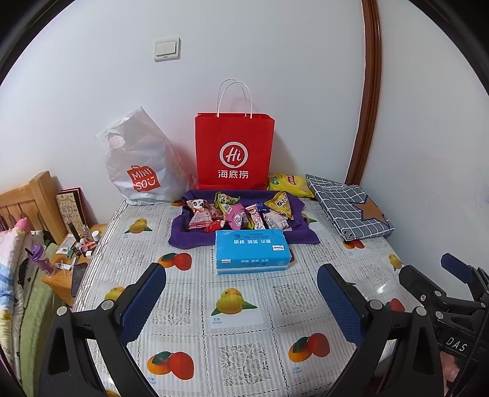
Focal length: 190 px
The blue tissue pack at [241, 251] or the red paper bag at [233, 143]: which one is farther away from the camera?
The red paper bag
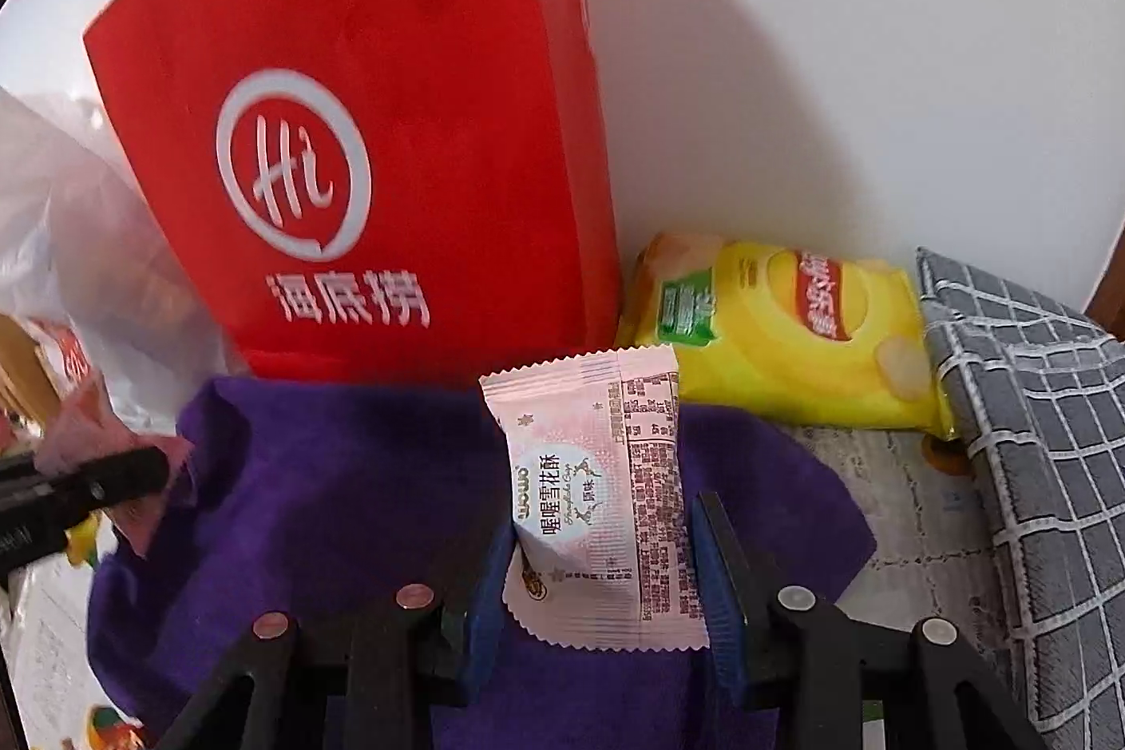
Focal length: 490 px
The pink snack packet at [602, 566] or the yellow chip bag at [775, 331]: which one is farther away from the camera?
The yellow chip bag
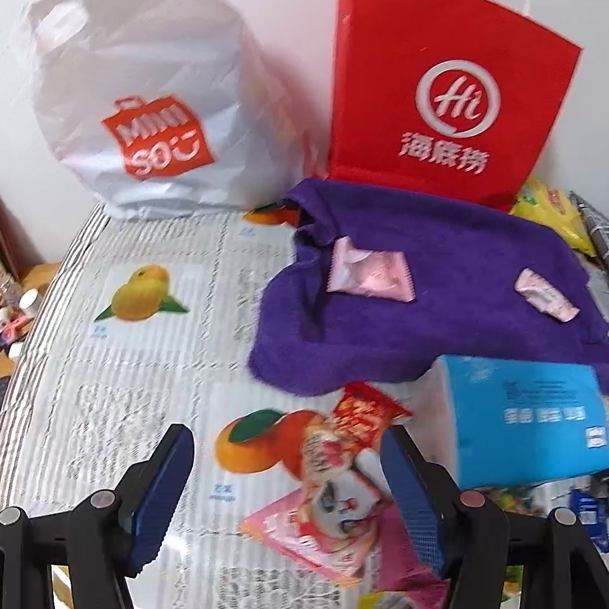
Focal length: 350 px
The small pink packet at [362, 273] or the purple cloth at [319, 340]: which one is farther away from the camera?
The small pink packet
